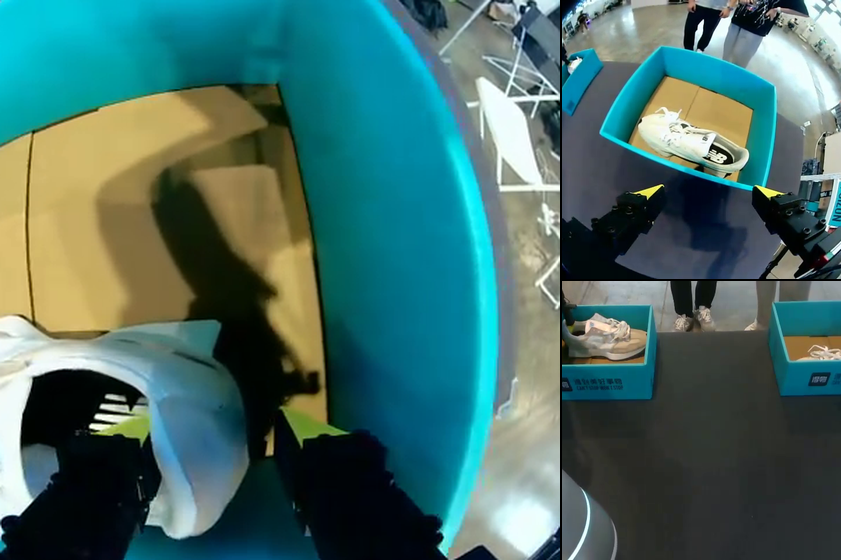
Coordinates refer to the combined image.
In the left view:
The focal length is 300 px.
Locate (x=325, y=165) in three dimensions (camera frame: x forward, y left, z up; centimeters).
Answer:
(15.7, -2.8, 6.4)

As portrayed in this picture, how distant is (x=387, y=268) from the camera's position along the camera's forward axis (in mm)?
115

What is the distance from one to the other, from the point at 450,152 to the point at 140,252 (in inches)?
7.03

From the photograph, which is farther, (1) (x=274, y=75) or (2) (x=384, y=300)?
(1) (x=274, y=75)

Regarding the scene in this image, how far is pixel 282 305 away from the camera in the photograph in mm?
192

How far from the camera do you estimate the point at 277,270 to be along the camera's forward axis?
19.3 cm

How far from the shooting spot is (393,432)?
0.112 m

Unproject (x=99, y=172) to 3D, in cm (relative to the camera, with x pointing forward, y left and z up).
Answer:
(17.6, 12.7, 8.2)

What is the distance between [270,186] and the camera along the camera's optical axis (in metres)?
0.196

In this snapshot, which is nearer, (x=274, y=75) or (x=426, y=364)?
(x=426, y=364)

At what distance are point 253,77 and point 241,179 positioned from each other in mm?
91

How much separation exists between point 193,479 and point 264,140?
206 mm

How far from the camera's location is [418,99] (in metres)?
0.072

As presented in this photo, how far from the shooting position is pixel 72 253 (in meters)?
0.168

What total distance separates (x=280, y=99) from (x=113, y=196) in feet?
0.481

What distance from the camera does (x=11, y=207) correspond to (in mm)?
160

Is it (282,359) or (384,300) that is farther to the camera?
(282,359)

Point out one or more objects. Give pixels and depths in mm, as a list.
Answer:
- shoebox (379, 207): 113 mm
- flat brown cardboard liner (129, 193): 179 mm
